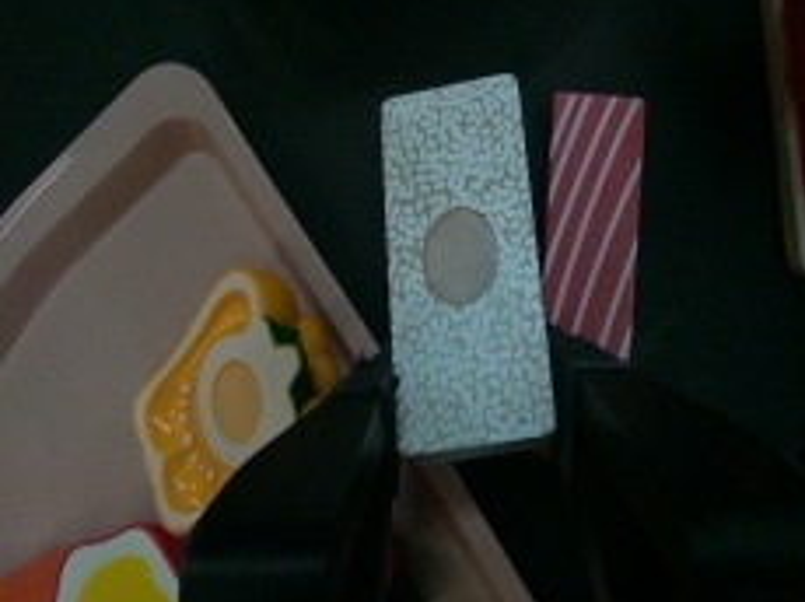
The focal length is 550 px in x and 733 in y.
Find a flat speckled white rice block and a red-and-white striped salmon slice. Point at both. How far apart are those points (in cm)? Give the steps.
Flat speckled white rice block: pixel (467, 264), depth ≈ 12.7 cm
Red-and-white striped salmon slice: pixel (596, 204), depth ≈ 14.8 cm
Offset across the image ≈ 3.8 cm
Depth offset = 14.8 − 12.7 = 2.1 cm
Straight-line distance = √(offset across the image² + depth offset²) = √(3.8² + 2.1²) = 4.3 cm
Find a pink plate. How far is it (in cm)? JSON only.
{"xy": [145, 218], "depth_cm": 17.3}
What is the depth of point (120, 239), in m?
0.17
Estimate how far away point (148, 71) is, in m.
0.16
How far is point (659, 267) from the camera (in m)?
0.16
